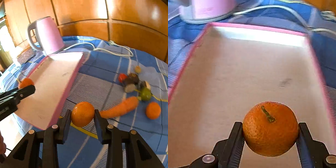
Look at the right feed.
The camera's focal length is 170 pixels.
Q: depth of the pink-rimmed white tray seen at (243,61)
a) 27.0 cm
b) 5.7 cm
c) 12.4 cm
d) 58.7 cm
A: a
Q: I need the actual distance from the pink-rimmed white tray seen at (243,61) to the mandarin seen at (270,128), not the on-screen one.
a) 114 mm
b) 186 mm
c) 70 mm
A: b
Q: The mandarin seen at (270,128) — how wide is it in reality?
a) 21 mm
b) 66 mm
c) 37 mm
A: c
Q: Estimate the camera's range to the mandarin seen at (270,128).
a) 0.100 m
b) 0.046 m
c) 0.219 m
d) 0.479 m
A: a
